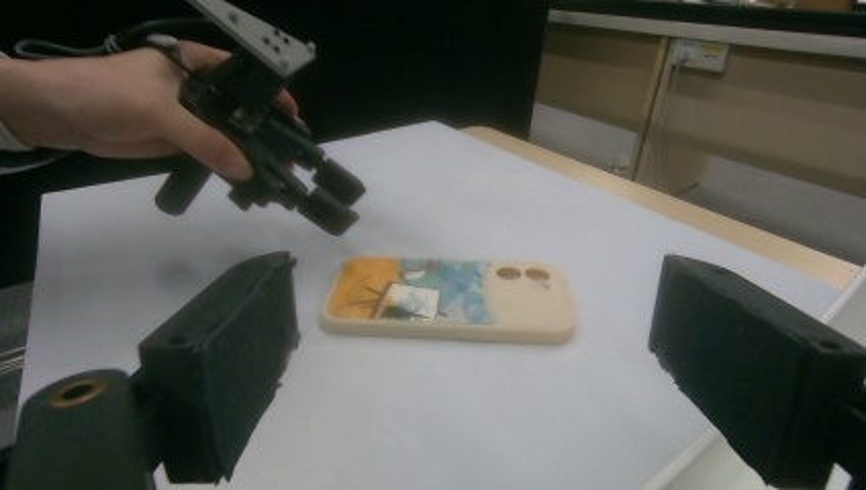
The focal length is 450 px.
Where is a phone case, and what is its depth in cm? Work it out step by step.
Location: (458, 301)
Edges: (328, 296), (573, 303)
Size in pixels = √((573 − 328)² + (303 − 296)²) = 245 px
Real size ≈ 17.1 cm
Depth = focal length × real size / size in pixels = 450 × 17.1 / 245 = 31.4 cm
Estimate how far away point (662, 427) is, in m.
0.235
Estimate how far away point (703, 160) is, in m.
2.012
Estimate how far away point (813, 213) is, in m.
1.851
